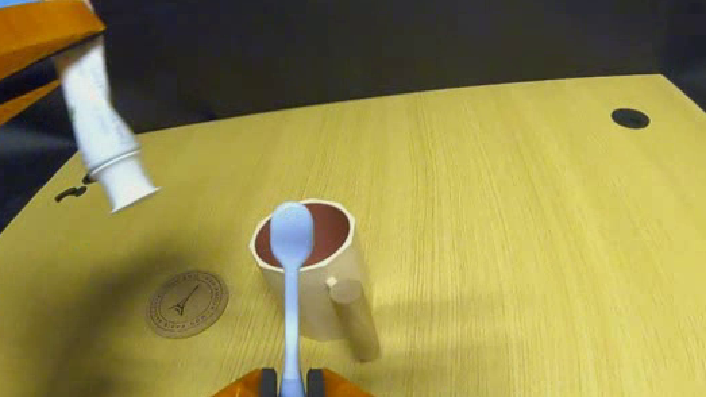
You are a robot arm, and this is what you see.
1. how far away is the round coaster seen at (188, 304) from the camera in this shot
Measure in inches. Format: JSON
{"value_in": 15.3}
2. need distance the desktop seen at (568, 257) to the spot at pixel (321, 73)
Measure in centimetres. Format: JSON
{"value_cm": 44.4}
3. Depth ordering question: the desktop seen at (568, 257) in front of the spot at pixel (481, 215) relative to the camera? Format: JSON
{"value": true}
